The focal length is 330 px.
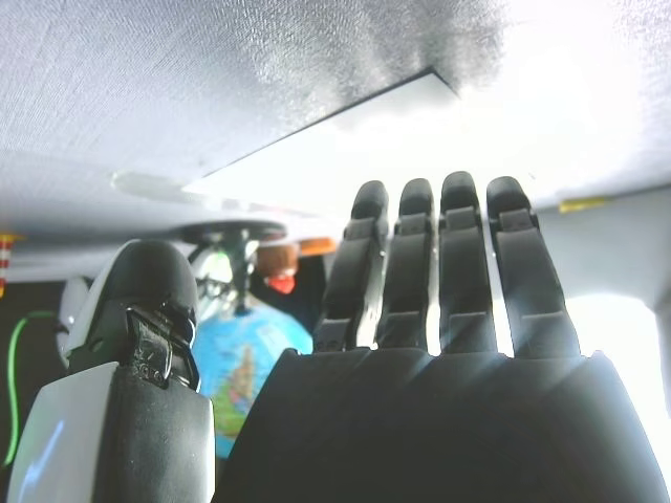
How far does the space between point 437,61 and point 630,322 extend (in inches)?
17.65

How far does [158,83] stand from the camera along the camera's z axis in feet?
0.364

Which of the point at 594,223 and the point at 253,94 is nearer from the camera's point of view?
the point at 253,94

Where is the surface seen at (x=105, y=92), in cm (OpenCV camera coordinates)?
(-8.8, -5.7, 11.1)

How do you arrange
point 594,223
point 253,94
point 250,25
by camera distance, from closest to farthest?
point 250,25 → point 253,94 → point 594,223

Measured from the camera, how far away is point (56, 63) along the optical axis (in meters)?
0.094

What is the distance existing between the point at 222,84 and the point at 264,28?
0.032 metres

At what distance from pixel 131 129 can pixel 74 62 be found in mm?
46

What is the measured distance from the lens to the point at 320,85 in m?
0.124

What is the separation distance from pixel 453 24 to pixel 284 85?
6.2 centimetres

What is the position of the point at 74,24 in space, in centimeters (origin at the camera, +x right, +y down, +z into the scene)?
(-7.4, -6.0, 8.1)

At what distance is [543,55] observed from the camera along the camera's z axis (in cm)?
11.8

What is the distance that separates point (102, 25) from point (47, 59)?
25mm

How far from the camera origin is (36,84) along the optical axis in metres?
0.101

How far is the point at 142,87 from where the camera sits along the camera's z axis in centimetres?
11.2

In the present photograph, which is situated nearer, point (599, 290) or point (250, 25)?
point (250, 25)

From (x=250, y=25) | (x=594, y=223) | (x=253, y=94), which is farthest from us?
(x=594, y=223)

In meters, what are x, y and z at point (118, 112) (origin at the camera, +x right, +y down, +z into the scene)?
(-0.093, -0.056, 0.125)

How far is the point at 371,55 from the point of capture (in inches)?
4.31

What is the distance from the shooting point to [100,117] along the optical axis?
12.6cm

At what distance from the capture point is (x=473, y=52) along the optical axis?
11.3 cm

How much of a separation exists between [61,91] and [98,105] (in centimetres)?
1.2

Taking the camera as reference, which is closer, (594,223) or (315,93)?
(315,93)
